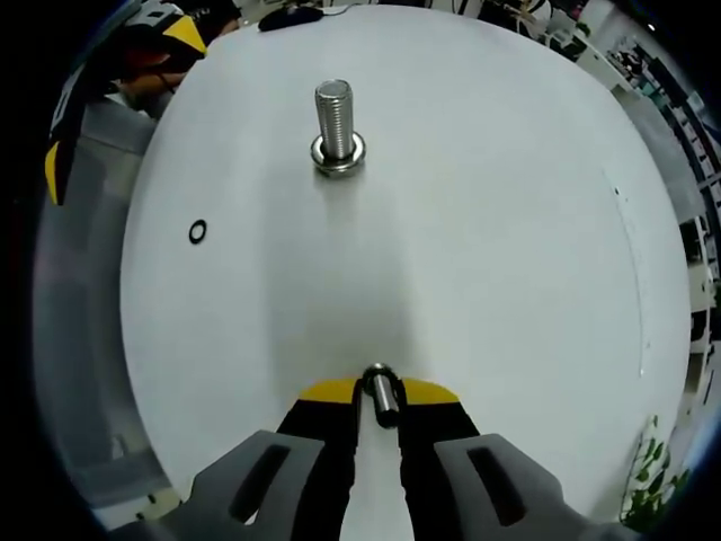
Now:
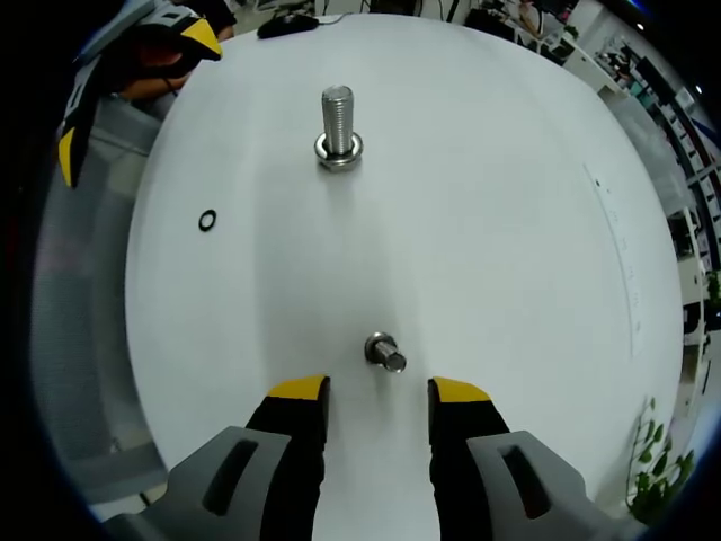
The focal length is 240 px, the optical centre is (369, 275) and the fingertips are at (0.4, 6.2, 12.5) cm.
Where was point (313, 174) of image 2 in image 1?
[310, 180]
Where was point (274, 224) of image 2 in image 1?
[268, 237]
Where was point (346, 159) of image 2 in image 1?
[346, 164]
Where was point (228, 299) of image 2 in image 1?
[221, 315]
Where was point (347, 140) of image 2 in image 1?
[347, 143]
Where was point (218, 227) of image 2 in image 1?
[209, 239]
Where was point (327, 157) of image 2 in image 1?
[324, 162]
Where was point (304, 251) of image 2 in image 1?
[300, 268]
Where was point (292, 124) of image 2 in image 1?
[291, 127]
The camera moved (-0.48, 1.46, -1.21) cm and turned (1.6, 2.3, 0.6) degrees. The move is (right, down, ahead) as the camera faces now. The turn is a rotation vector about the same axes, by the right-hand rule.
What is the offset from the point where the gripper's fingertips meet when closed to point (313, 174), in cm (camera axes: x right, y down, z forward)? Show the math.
In image 1: (310, 180)
Lens distortion: too large to triangulate
Depth ≈ 16.7 cm
Right of the camera ≈ -4.2 cm
Down from the camera ≈ -7.7 cm
From the fingertips = (right, down, depth) − fingertips = (-4.2, -7.7, 16.7) − (0.4, 6.2, 12.5) = (-4.6, -13.9, 4.2) cm
Between the fingers? no
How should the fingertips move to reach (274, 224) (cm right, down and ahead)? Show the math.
In image 1: (268, 237)
Lens distortion: small
With the camera's turn undone = (268, 237) rotated by (-1.6, -2.3, -0.6) degrees = (257, 244)
Disparity in y = 244 − 224 = 20 px
Pixels from centre = 244 − 275 = -31 px
Depth = (focal length × move down − pixels from centre × move ahead) / disparity = (240 × 1.46 − (-31) × (-1.21)) / 20 = (350.4 − 37.51) / 20 = 312.89 / 20 = 15.6 cm
Right of the camera ≈ -6.6 cm
Down from the camera ≈ -3.6 cm
From the fingertips = (right, down, depth) − fingertips = (-6.6, -3.6, 15.6) − (0.4, 6.2, 12.5) = (-7.0, -9.8, 3.1) cm
Between the fingers? no
